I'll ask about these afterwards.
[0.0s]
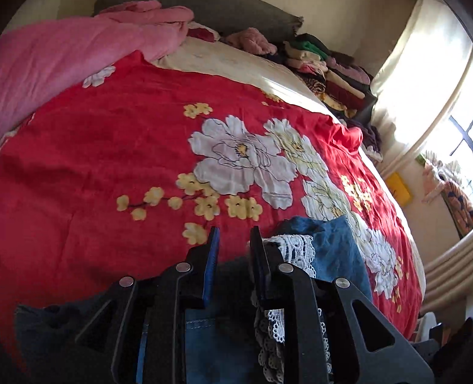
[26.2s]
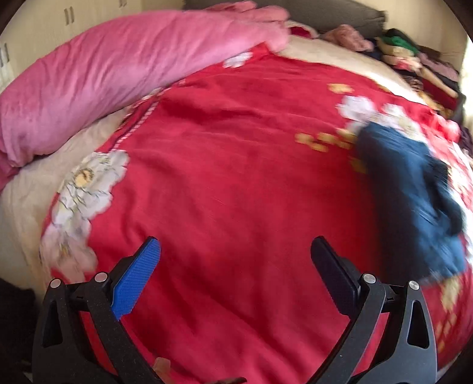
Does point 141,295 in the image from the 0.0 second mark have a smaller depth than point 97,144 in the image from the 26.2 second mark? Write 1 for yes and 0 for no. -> 1
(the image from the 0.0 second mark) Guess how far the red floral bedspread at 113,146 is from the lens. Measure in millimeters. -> 176
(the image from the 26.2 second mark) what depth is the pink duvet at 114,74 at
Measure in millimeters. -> 219
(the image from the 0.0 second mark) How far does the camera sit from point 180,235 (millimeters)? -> 161
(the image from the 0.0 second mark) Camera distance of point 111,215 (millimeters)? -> 145
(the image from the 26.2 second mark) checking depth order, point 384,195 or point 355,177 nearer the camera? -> point 384,195
